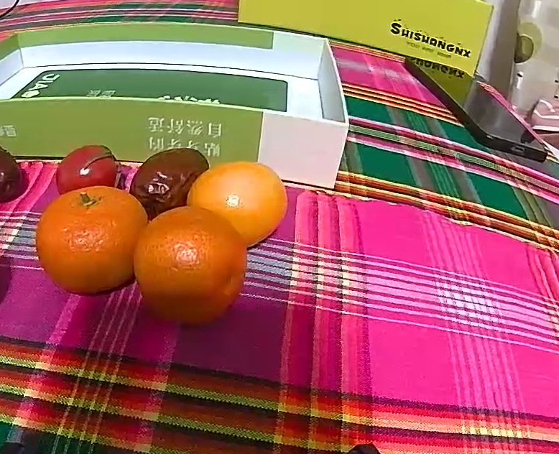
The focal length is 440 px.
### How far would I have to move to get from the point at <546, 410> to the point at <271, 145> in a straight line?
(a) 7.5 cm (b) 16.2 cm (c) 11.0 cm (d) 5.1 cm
b

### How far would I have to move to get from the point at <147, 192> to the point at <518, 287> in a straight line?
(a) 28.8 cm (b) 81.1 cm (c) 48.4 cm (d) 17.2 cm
d

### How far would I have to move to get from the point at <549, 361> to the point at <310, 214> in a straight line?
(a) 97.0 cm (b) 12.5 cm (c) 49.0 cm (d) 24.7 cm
b

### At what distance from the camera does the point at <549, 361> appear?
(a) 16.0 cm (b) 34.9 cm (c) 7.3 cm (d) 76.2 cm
a

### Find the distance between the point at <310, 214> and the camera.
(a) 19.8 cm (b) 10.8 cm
a

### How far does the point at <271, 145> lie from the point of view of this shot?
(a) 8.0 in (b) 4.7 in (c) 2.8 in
a

